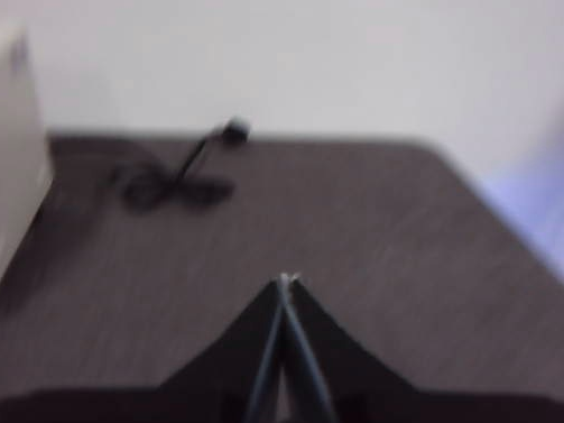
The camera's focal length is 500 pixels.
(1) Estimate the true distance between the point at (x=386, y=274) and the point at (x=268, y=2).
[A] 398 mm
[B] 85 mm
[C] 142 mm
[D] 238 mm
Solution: [A]
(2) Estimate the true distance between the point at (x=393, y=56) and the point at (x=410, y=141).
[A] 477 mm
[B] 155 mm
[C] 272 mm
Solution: [B]
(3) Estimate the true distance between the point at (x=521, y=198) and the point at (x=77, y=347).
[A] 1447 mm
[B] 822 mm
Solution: [B]
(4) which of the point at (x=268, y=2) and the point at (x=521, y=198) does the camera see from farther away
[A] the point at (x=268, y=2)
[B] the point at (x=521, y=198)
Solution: [B]
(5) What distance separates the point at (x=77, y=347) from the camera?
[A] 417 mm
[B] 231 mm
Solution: [A]
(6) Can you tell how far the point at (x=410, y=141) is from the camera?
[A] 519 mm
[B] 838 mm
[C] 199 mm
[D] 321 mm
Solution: [B]
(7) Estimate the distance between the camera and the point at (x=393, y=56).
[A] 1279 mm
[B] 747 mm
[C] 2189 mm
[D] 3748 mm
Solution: [B]
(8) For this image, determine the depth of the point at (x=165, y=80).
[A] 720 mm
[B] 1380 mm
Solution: [A]
